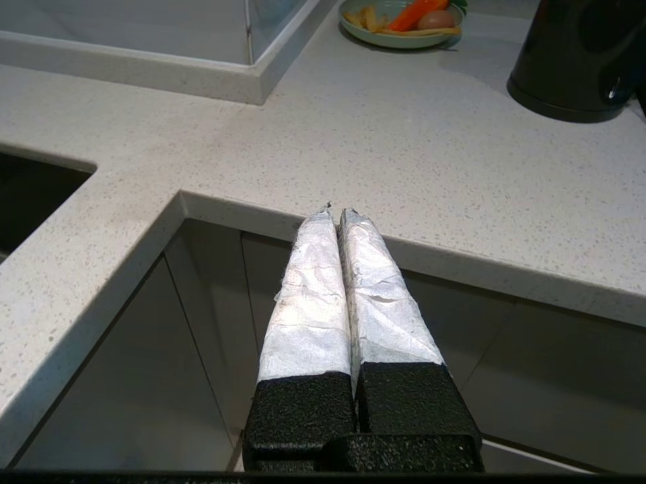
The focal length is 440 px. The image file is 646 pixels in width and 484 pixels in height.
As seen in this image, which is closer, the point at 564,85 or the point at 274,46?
the point at 564,85

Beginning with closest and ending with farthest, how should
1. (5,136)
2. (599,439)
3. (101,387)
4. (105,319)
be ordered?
1. (105,319)
2. (101,387)
3. (5,136)
4. (599,439)

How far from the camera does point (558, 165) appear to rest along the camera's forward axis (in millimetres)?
493

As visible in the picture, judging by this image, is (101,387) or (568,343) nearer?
(101,387)

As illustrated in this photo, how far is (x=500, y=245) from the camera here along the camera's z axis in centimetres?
40.9

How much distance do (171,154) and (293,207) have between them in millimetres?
166

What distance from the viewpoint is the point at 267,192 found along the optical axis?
0.448 m

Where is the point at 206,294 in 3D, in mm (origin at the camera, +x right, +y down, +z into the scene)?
(-169, 76, 624)

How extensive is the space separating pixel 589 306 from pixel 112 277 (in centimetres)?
42.2

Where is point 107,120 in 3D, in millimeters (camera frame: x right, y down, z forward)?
(-269, -152, 533)

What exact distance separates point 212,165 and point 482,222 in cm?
28.5

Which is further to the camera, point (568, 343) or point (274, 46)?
point (274, 46)

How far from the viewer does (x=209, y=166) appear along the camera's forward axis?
47.6 centimetres

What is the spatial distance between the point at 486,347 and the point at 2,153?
62.4 cm

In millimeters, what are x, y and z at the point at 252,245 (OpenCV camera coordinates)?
(-83, 3, 503)

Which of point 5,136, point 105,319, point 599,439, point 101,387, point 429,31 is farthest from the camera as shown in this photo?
point 429,31

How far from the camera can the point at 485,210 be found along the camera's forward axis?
440 mm

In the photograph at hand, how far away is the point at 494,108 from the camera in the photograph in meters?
0.570

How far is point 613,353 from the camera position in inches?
18.37

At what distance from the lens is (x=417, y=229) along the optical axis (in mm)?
419

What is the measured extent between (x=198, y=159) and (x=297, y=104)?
16.1cm

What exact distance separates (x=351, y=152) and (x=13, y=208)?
476mm

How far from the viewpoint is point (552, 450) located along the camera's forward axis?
0.655 meters
